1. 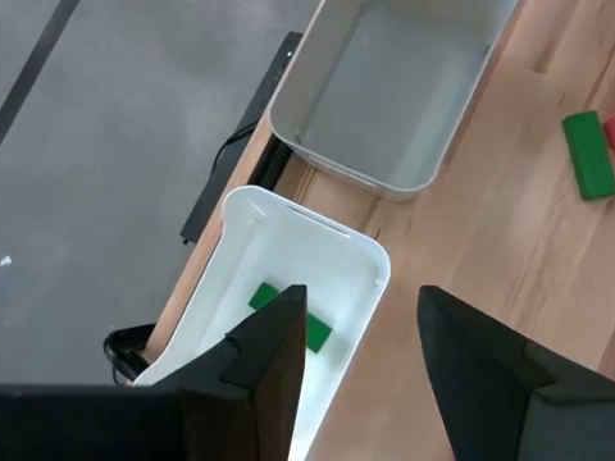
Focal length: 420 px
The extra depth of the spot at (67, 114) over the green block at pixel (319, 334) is 108.3 cm.
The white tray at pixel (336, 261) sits 37.2 cm from the camera.
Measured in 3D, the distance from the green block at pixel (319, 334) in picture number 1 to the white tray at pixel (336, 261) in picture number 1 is 6.5 cm.
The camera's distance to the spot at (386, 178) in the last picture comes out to 37.3 cm.
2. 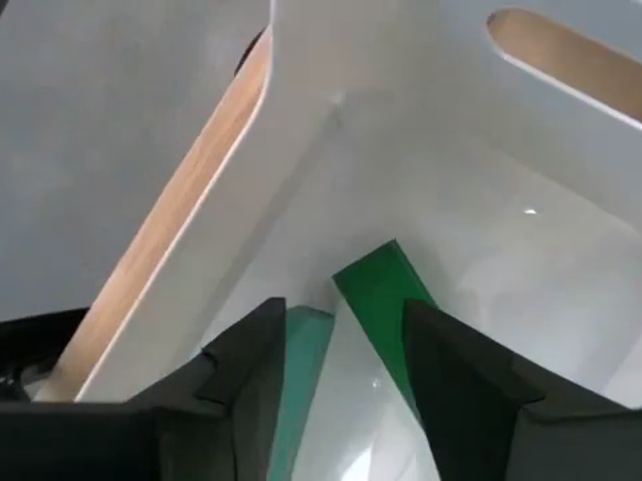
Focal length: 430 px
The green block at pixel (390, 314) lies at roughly 13.8 cm from the camera.
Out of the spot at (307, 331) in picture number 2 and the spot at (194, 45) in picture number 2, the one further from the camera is the spot at (194, 45) in picture number 2.
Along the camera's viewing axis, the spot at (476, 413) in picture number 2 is 7.1 cm out.
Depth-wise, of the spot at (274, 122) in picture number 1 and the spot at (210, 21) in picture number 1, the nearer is the spot at (274, 122) in picture number 1.
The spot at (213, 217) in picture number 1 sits 40.5 cm from the camera.
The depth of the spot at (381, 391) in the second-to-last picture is 34.7 cm.
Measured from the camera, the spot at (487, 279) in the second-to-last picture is 34.3 cm away.
